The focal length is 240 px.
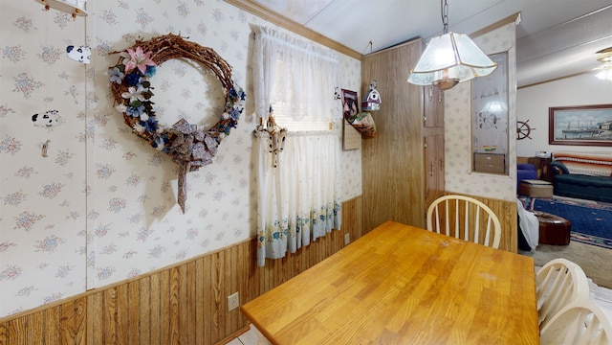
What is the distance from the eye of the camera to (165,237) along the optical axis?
1.42m

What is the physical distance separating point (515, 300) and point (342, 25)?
2295 mm

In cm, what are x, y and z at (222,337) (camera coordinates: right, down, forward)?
(-59, 117, 171)

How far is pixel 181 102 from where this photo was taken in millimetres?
1428

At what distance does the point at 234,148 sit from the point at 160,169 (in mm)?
483

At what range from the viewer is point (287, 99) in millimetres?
1969

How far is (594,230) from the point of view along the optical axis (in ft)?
11.3

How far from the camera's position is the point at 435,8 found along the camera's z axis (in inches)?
80.2

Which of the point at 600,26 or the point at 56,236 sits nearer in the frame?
the point at 56,236

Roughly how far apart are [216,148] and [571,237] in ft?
15.1

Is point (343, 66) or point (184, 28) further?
point (343, 66)

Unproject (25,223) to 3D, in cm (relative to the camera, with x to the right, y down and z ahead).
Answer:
(-119, 22, 103)

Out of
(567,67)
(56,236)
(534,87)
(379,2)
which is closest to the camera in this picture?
(56,236)

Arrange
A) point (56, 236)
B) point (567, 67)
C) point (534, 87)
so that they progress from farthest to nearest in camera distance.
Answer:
point (534, 87), point (567, 67), point (56, 236)

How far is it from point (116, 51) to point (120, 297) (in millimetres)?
1262

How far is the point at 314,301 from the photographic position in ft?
3.41

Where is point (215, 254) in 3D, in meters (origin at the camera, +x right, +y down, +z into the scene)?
(-0.61, 0.55, 1.63)

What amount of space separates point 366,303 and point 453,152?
7.42 ft

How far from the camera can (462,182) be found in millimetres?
2619

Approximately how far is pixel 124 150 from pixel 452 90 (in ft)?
9.65

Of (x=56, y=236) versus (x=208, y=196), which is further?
(x=208, y=196)

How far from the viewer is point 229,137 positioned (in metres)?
1.66

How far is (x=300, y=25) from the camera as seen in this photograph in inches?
81.4
